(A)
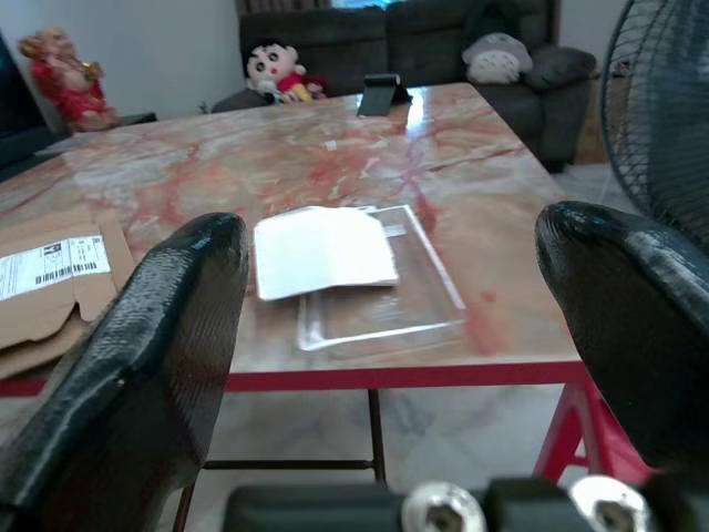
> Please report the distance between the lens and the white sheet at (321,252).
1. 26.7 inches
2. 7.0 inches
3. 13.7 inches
3
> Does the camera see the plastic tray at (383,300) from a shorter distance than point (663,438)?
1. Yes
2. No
2
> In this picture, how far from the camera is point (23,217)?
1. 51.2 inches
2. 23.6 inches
2
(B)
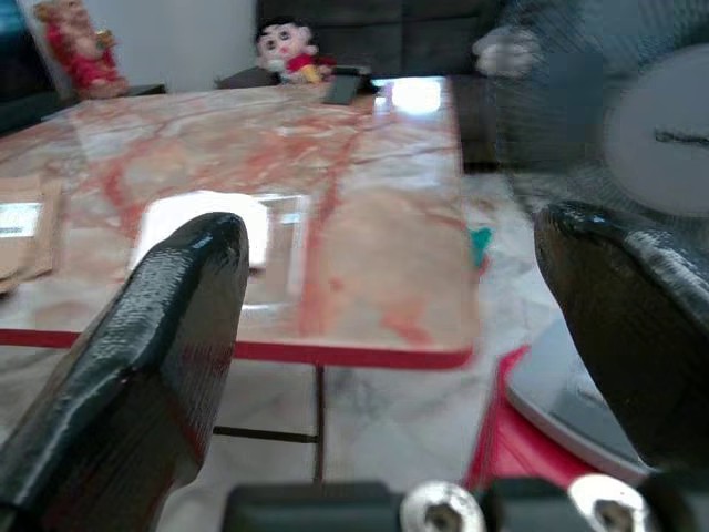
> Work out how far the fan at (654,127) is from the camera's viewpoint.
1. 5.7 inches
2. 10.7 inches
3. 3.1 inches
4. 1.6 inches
2
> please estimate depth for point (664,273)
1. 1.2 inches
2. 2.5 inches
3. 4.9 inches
2
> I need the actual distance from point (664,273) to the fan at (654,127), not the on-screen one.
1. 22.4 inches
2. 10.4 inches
2
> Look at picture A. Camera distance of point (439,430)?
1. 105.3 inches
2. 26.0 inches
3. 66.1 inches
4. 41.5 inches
4
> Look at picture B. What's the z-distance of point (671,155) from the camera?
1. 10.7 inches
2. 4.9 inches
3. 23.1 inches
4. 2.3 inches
1
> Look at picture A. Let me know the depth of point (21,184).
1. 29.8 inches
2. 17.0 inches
1
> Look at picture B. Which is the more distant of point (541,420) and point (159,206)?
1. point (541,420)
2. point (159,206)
1
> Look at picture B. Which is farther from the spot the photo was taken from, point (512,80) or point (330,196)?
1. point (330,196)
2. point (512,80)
1
